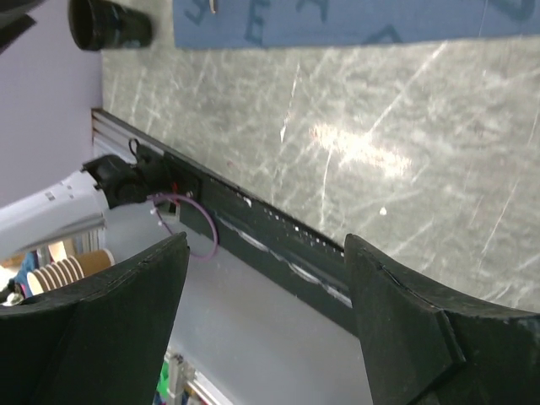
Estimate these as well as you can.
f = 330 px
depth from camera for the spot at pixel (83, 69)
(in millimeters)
734 millimeters or so.
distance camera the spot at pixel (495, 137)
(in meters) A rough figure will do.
0.33 meters, roughly.
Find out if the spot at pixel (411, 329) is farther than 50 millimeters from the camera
yes
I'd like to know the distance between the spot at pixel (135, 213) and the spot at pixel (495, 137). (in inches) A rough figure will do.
Roughly 29 inches.
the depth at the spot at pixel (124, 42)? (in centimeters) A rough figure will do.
56 centimeters or so.
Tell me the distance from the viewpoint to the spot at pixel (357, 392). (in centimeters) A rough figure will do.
Its depth is about 52 centimeters.
